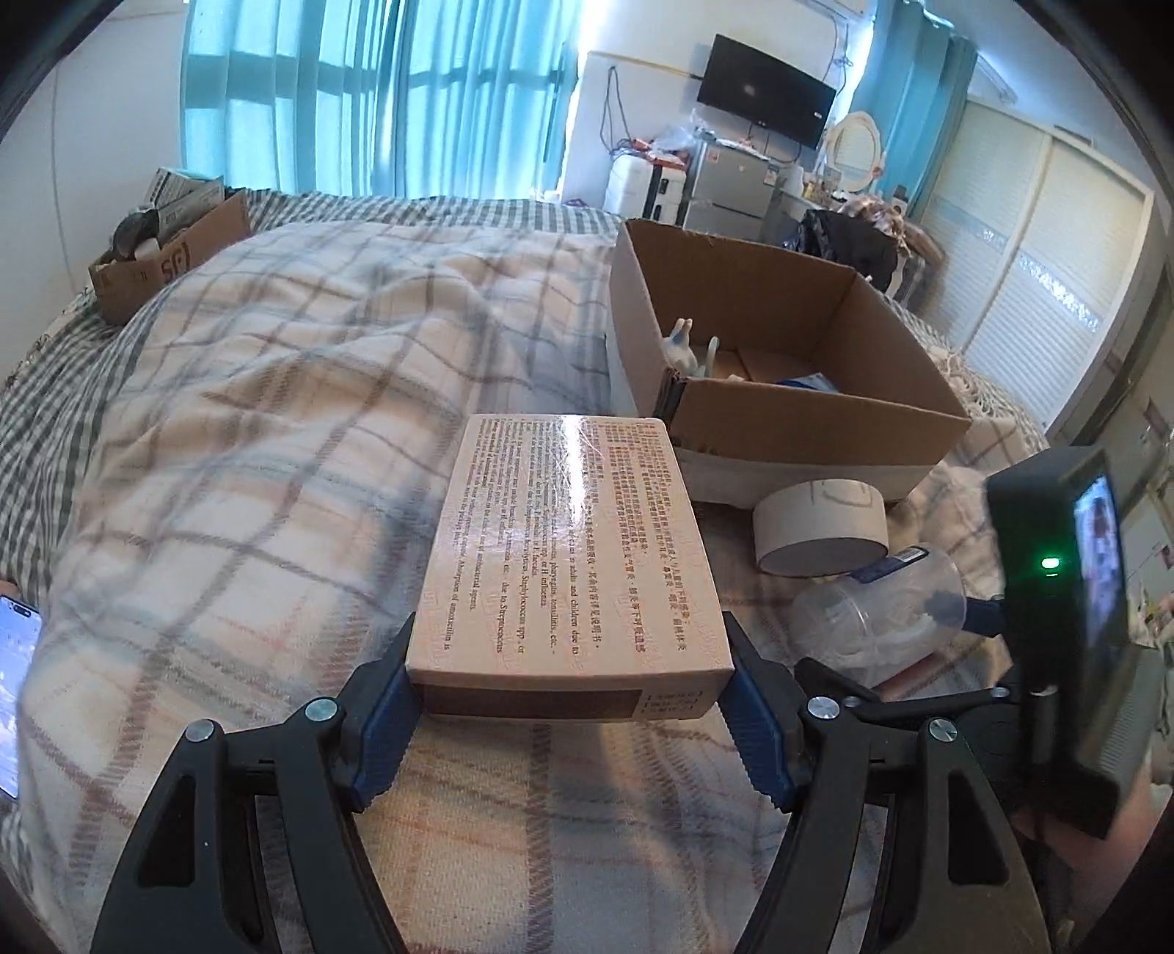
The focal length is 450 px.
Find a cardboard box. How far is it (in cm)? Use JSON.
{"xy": [569, 597], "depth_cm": 10.0}
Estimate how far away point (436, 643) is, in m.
0.09
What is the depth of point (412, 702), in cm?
8.6
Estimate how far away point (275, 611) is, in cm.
10.4
